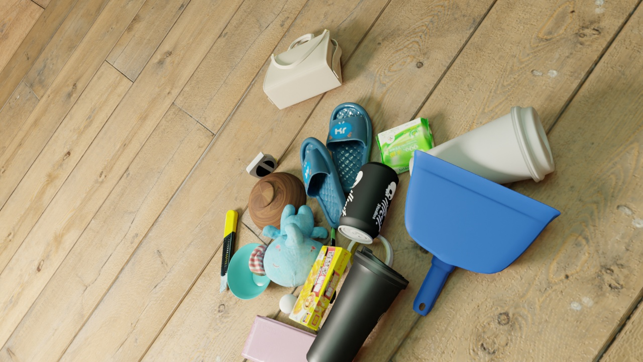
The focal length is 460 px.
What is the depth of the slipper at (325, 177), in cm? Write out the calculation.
Edge pixels: (307, 137), (337, 228)
Actual span across the line of sight ~ 20.2 cm
Span in the image = sqrt((337 - 307)**2 + (228 - 137)**2) = 96 px
Distance = focal length * actual span / span in the image = 460 * 20.2 / 96 = 96.8 cm
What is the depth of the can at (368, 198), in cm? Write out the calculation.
Edge pixels: (383, 163), (353, 240)
Actual span across the line of sight ~ 16.0 cm
Span in the image = sqrt((383 - 353)**2 + (240 - 163)**2) = 83 px
Distance = focal length * actual span / span in the image = 460 * 16.0 / 83 = 88.7 cm
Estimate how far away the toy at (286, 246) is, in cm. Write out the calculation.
Edge pixels: (308, 206), (271, 281)
Actual span across the line of sight ~ 17.0 cm
Span in the image = sqrt((308 - 271)**2 + (281 - 206)**2) = 84 px
Distance = focal length * actual span / span in the image = 460 * 17.0 / 84 = 93.1 cm
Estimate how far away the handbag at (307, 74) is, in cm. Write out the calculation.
Edge pixels: (263, 84), (341, 53)
Actual span across the line of sight ~ 20.7 cm
Span in the image = sqrt((341 - 263)**2 + (84 - 53)**2) = 84 px
Distance = focal length * actual span / span in the image = 460 * 20.7 / 84 = 113.4 cm
